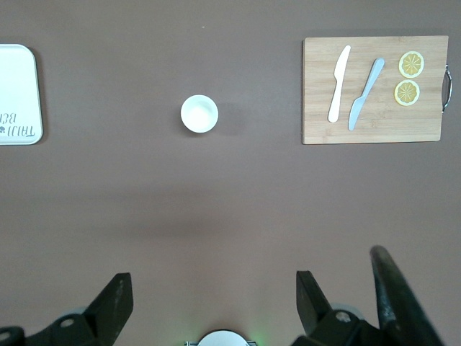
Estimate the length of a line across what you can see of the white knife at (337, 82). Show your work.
Physical span ≈ 16.7 cm
Endpoints: (331, 122), (344, 47)
Span in pixels = √((344 − 331)² + (122 − 47)²) = 76 px
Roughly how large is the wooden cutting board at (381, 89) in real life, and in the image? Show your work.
Physical span ≈ 31.9 cm
Endpoints: (303, 90), (441, 89)
Span in pixels = √((441 − 303)² + (90 − 89)²) = 138 px
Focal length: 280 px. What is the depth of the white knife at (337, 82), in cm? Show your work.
Depth = focal length × physical span / span in pixels = 280 × 16.7 / 76 = 61.5 cm
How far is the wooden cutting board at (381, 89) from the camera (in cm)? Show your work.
Depth = focal length × physical span / span in pixels = 280 × 31.9 / 138 = 64.7 cm
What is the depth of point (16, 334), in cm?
9.7
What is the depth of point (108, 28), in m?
0.619
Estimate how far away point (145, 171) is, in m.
0.663
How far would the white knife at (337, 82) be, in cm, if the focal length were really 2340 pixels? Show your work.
Depth = focal length × physical span / span in pixels = 2340 × 16.7 / 76 = 514.2 cm
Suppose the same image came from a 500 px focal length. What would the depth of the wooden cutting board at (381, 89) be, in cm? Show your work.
Depth = focal length × physical span / span in pixels = 500 × 31.9 / 138 = 115.6 cm
